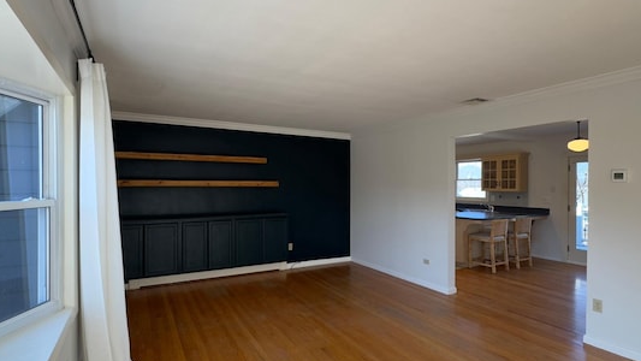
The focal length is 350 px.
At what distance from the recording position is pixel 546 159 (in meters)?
6.83

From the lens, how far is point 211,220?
200 inches

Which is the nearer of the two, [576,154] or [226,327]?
[226,327]

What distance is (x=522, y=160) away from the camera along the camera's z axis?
7.09 meters

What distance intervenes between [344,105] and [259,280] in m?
2.83

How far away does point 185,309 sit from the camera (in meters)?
3.96

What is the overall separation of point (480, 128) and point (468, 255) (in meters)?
2.77

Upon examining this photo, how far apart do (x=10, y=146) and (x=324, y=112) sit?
336 centimetres

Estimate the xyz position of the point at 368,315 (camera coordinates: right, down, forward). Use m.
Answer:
(0.53, 1.50, 3.87)

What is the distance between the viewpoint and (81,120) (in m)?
2.22

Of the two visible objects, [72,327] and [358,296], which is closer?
[72,327]

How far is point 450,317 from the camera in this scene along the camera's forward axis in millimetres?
3851

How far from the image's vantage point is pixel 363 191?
247 inches

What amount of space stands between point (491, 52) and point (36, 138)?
3.05 metres

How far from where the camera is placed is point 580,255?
6.30m

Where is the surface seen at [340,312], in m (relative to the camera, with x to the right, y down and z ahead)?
(0.23, 1.50, 3.97)

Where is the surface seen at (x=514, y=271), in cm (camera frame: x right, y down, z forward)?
(321, 151, 585)

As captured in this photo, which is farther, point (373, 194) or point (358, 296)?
point (373, 194)

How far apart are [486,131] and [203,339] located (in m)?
3.82

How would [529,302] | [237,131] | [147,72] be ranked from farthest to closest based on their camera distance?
[237,131] → [529,302] → [147,72]

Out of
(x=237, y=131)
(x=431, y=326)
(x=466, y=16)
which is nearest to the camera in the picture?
(x=466, y=16)

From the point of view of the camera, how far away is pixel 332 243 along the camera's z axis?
643 cm

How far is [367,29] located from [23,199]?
222 cm
